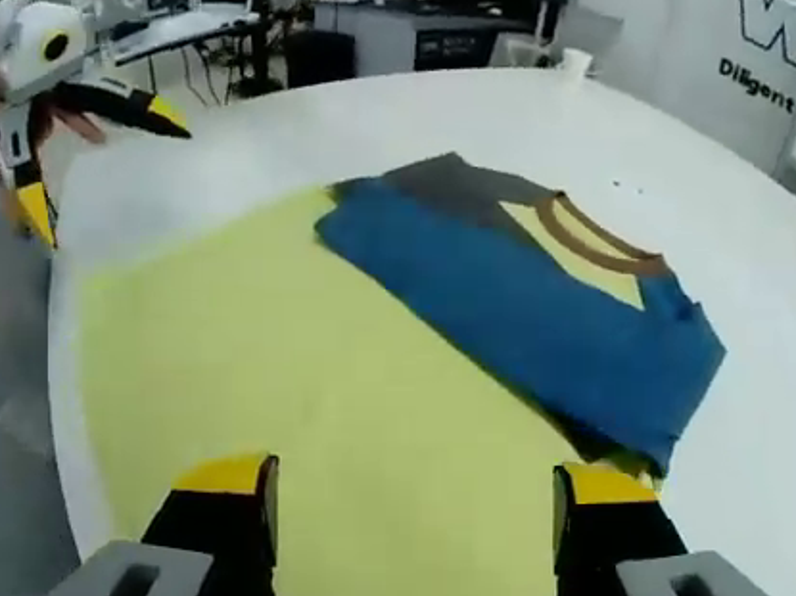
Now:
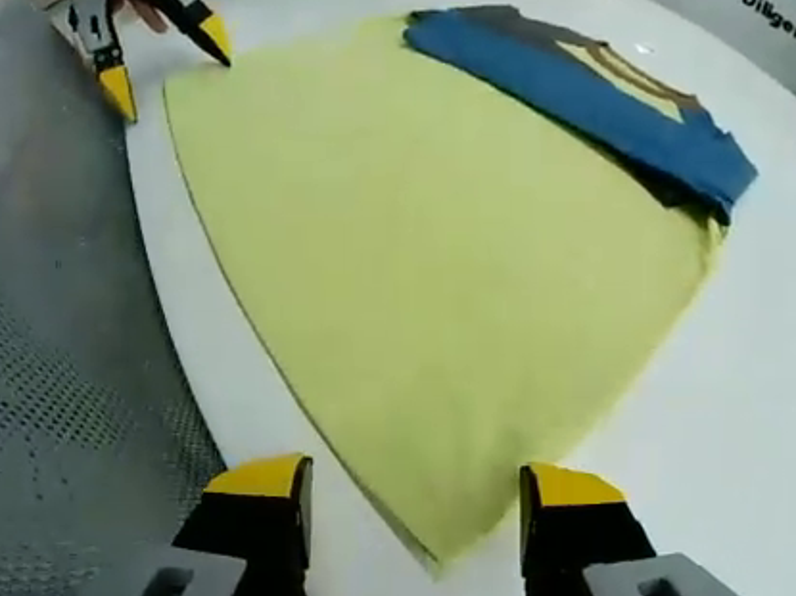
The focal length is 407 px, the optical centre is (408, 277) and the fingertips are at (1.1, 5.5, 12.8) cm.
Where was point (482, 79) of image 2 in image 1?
[395, 295]
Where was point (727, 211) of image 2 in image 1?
[665, 458]
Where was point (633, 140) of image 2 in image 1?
[567, 372]
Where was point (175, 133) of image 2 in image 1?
[81, 347]
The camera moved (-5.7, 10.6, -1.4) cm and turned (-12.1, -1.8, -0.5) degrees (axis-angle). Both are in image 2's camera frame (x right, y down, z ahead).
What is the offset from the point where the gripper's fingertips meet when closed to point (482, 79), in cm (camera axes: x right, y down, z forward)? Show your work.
Same point in image 1: (395, 295)
Lens distortion: too large to triangulate
Depth ≈ 28.1 cm
Right of the camera ≈ 5.6 cm
Down from the camera ≈ -15.1 cm
Offset = (right, down, depth) − fingertips = (5.6, -15.1, 28.1) − (1.1, 5.5, 12.8) = (4.5, -20.6, 15.3) cm
Between the fingers? no
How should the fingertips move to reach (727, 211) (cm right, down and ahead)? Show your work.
Same point in image 1: (665, 458)
Lens distortion: too large to triangulate
Depth ≈ 20.1 cm
Right of the camera ≈ 20.6 cm
Down from the camera ≈ -4.3 cm
Offset = (right, down, depth) − fingertips = (20.6, -4.3, 20.1) − (1.1, 5.5, 12.8) = (19.5, -9.8, 7.3) cm
Between the fingers? no
